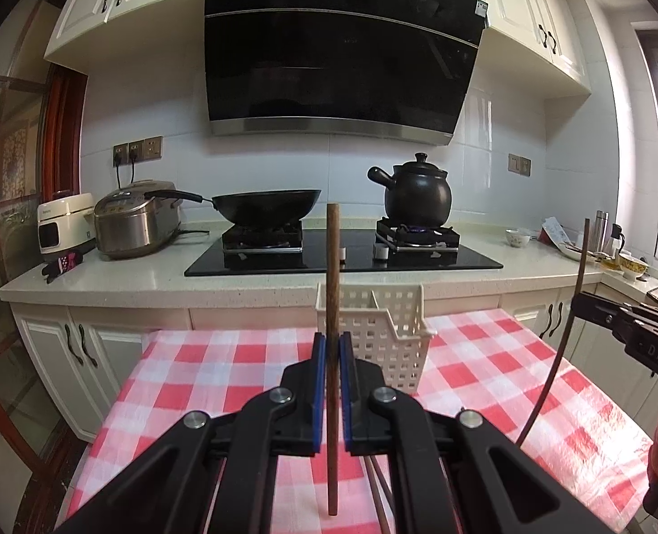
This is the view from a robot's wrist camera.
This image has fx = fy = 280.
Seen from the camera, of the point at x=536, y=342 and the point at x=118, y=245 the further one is the point at x=118, y=245.
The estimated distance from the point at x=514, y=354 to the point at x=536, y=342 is 95 mm.
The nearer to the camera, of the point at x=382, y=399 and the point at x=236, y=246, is the point at x=382, y=399.
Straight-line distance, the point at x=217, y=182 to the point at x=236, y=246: 437 mm.
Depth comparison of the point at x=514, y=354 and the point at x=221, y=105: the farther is the point at x=221, y=105.
